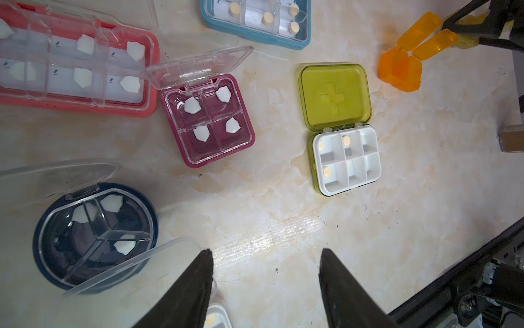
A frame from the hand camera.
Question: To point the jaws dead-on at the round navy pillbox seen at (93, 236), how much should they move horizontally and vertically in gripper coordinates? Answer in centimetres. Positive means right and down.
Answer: (-13, 2)

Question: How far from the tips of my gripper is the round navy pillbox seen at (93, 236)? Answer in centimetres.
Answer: 13

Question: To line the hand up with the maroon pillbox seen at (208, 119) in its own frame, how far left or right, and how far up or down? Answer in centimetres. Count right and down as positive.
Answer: (-5, -4)

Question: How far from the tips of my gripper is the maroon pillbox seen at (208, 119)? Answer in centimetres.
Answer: 12

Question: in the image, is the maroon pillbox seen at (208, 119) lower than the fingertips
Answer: no

